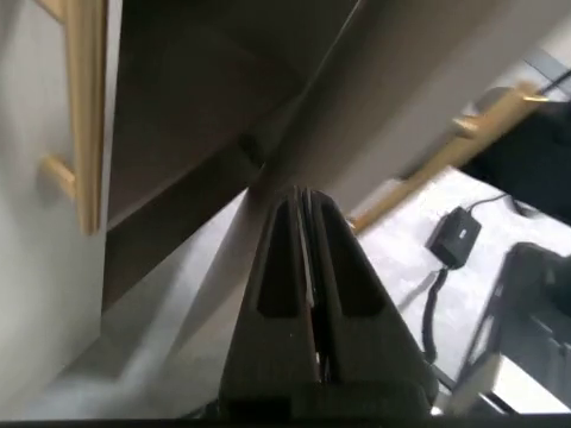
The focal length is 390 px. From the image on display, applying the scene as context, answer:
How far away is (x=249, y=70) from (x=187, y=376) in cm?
52.7

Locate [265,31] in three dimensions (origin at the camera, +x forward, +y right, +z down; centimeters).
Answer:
(55.8, -2.8, -26.3)

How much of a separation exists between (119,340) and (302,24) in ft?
1.906

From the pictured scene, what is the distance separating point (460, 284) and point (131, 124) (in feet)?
3.099

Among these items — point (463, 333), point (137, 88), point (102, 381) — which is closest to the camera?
point (137, 88)

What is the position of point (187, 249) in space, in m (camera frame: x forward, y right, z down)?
(0.802, -0.205, 0.073)

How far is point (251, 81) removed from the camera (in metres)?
0.533

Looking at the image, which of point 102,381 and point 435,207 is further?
point 435,207

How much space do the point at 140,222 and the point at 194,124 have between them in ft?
0.828

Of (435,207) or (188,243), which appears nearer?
(188,243)

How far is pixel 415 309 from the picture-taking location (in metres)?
0.938

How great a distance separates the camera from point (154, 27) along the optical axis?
1.654ft

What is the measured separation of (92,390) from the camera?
60.4cm

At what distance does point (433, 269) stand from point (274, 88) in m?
0.705

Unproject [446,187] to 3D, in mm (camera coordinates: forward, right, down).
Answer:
(1227, 504, -84)

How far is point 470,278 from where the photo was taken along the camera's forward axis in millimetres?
1081

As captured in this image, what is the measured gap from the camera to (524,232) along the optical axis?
4.355ft

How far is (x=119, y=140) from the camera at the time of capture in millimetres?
403

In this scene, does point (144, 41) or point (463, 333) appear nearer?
point (144, 41)

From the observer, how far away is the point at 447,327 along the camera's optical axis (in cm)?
96.0

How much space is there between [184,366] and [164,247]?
0.751 feet

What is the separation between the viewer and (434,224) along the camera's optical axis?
3.646 ft

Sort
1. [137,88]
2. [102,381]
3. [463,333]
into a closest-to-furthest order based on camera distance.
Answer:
[137,88], [102,381], [463,333]
